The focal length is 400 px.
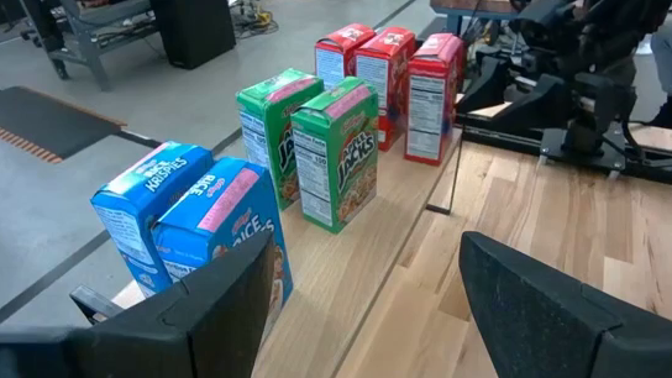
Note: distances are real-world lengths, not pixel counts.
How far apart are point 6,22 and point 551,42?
229.10 inches

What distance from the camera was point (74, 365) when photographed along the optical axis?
0.037m

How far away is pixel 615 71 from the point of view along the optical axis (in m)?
0.456

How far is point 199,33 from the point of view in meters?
3.342

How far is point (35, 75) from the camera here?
3452 millimetres

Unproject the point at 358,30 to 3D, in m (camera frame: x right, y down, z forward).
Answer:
(0.026, -0.181, 0.452)

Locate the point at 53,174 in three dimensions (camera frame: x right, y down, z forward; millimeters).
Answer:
(-1610, -81, 2259)

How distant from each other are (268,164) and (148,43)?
4227 mm

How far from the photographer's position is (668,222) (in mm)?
566

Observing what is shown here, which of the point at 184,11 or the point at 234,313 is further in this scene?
the point at 184,11

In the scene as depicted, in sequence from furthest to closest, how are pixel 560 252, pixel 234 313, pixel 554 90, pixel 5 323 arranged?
1. pixel 5 323
2. pixel 560 252
3. pixel 554 90
4. pixel 234 313

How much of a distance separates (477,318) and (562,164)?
2.274 ft

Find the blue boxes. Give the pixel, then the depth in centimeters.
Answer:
[197, 234], 21.6 centimeters

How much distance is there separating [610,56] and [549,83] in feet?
0.324

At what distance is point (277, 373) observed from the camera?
279 mm

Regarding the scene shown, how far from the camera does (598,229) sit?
566 mm

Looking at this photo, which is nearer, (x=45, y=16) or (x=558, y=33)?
(x=558, y=33)

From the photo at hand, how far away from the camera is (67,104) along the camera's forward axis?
9.786 feet
